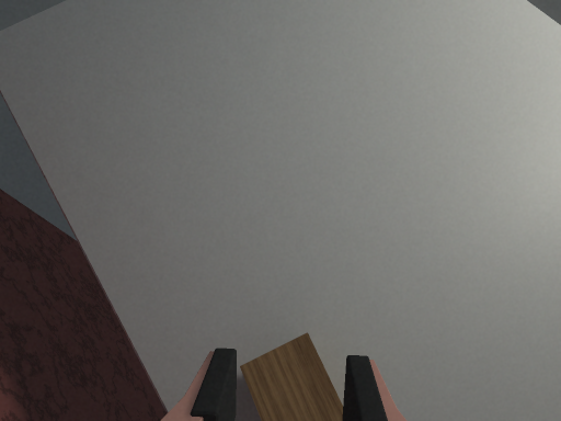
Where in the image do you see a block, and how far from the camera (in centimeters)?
(293, 384), 28.8 centimeters

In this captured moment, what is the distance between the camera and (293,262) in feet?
1.267

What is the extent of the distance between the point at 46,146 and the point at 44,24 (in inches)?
7.31

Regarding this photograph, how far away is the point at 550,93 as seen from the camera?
1.488ft

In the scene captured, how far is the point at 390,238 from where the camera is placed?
39.3 centimetres

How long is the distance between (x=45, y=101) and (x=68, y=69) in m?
0.049

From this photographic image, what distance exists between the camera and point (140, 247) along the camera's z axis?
0.397 metres

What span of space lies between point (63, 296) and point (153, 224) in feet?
1.308

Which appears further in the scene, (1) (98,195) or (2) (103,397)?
(2) (103,397)

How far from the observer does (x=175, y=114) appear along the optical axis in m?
0.458

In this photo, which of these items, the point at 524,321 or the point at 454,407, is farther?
the point at 524,321

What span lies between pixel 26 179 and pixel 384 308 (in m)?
1.380

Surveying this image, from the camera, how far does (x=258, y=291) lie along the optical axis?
0.377m

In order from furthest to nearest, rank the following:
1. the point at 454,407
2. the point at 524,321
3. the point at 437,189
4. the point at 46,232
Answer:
the point at 46,232
the point at 437,189
the point at 524,321
the point at 454,407

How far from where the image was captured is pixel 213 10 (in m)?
0.520

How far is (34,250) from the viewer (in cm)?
70.0

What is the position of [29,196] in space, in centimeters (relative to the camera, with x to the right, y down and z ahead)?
(-81.8, -4.5, 133.8)

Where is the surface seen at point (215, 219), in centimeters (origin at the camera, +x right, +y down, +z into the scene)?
(-6.4, 0.9, 40.6)
